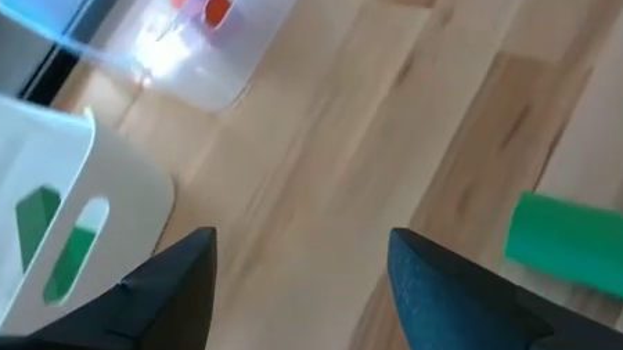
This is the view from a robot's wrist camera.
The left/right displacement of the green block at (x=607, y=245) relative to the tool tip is 112 millimeters to the right.
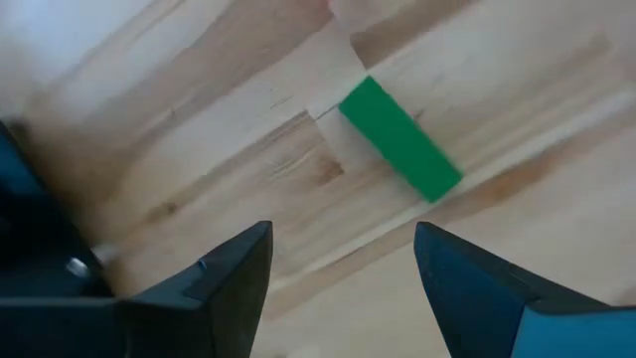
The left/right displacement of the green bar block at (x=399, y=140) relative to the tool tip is 32 millimeters to the right.
